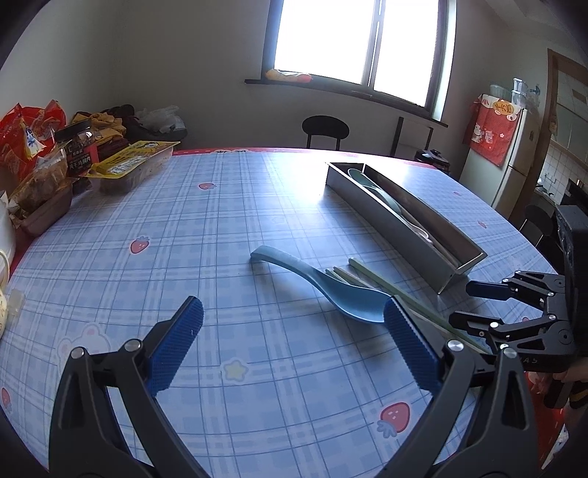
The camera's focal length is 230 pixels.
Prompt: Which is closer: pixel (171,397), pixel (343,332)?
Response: pixel (171,397)

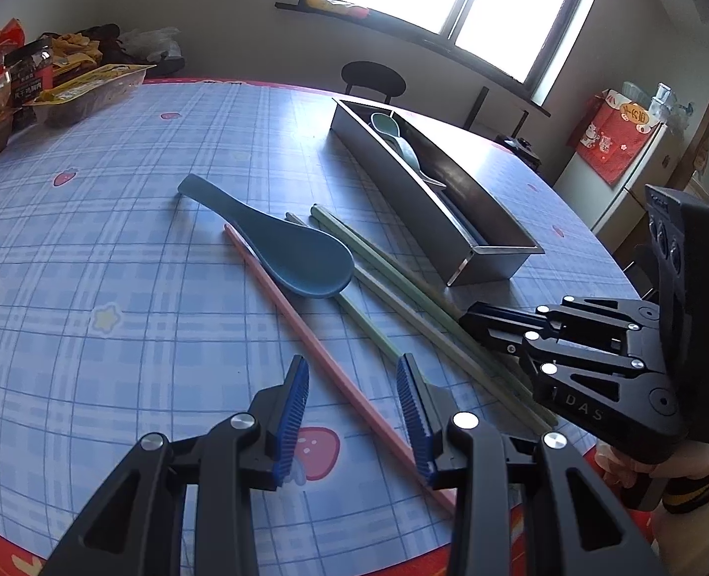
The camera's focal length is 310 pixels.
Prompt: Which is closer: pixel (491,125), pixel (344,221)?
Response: pixel (344,221)

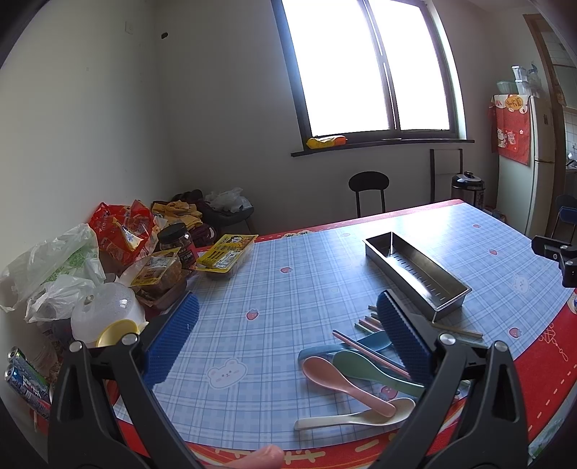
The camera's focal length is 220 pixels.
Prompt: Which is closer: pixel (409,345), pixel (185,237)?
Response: pixel (409,345)

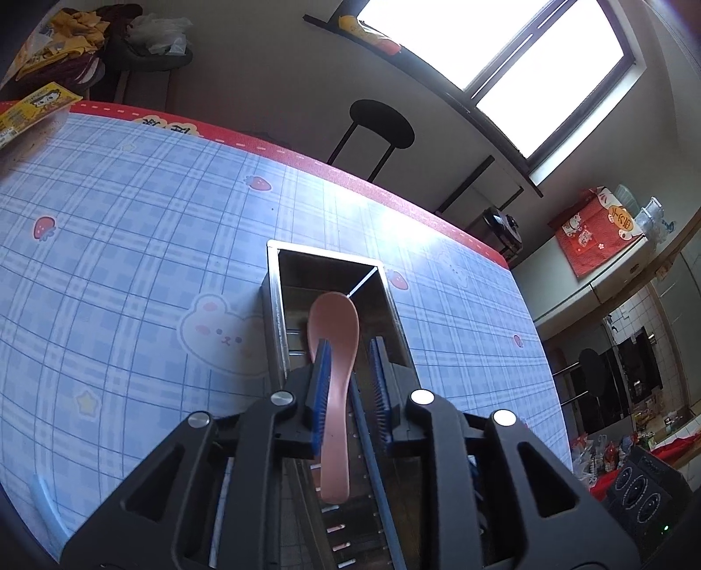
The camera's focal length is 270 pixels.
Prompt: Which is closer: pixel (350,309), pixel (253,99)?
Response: pixel (350,309)

